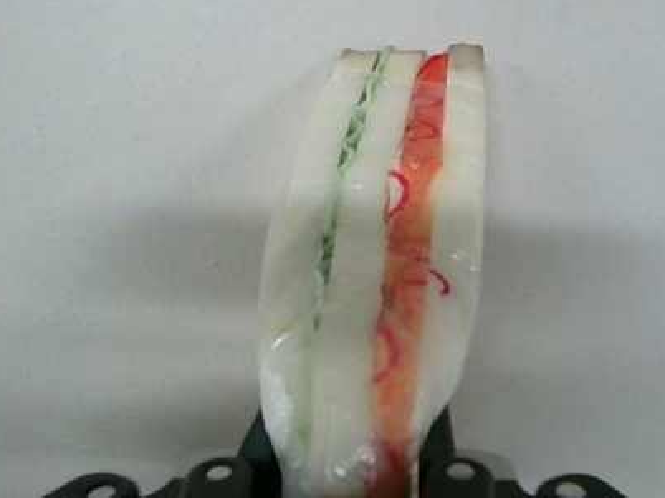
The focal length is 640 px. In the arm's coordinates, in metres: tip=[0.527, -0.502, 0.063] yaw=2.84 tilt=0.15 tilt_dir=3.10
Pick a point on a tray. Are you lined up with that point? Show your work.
Tray: pixel (75, 141)
Where the gripper would land: (360, 420)
Error right in the picture ≈ -0.084 m
Error up in the picture ≈ 0.071 m
Picture right, in the arm's axes = (cos(yaw), sin(yaw)) = (cos(2.84), sin(2.84)) = (-0.955, 0.297)
Picture up, in the arm's axes = (-sin(yaw), cos(yaw)) = (-0.297, -0.955)
Move = error right × picture right + error up × picture up = -0.084 × (-0.955, 0.297) + 0.071 × (-0.297, -0.955) = (0.059, -0.093) m
Target = tip + move = (0.527, -0.502) + (0.059, -0.093) = (0.586, -0.595) m
Distance to move = √(0.059² + (-0.093)²) = 0.110 m
Lined up (within 0.02 m)? 0.110 ≥ 0.02, so no
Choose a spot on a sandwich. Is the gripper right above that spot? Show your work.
Sandwich: pixel (373, 290)
Where the gripper would land: (360, 420)
Error right in the picture ≈ 0.001 m
Error up in the picture ≈ 0.040 m
Picture right, in the arm's axes = (cos(yaw), sin(yaw)) = (cos(2.84), sin(2.84)) = (-0.955, 0.297)
Picture up, in the arm's axes = (-sin(yaw), cos(yaw)) = (-0.297, -0.955)
Move = error right × picture right + error up × picture up = 0.001 × (-0.955, 0.297) + 0.040 × (-0.297, -0.955) = (-0.013, -0.038) m
Target = tip + move = (0.527, -0.502) + (-0.013, -0.038) = (0.514, -0.540) m
Distance to move = √((-0.013)² + (-0.038)²) = 0.040 m
Lined up (within 0.02 m)? 0.040 ≥ 0.02, so no
